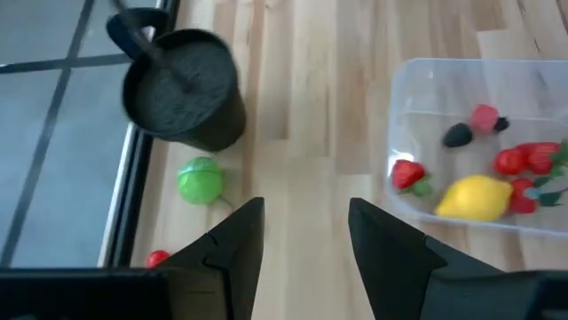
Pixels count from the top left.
The arm's lateral step to align the jaws with the dark berry at <458, 137> is 16 centimeters right.
The dark berry at <458, 137> lies ahead of the gripper tips, along the gripper axis, by 18 centimeters.
